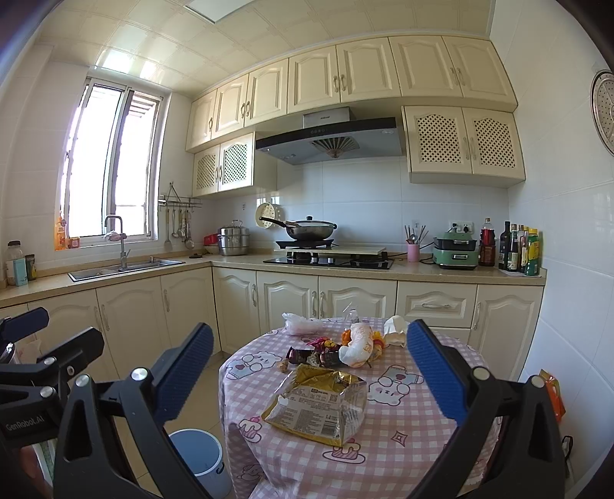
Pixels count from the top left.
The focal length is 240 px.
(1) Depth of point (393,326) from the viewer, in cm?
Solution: About 55.5 cm.
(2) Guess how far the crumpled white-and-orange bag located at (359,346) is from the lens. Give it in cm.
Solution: About 45.9 cm.
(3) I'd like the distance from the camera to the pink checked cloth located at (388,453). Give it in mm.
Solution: About 221 mm.
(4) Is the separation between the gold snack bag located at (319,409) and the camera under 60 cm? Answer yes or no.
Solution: Yes.
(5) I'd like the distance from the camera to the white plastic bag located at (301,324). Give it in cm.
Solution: About 61.6 cm.
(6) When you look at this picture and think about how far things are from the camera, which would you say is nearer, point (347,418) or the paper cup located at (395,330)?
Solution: Point (347,418).
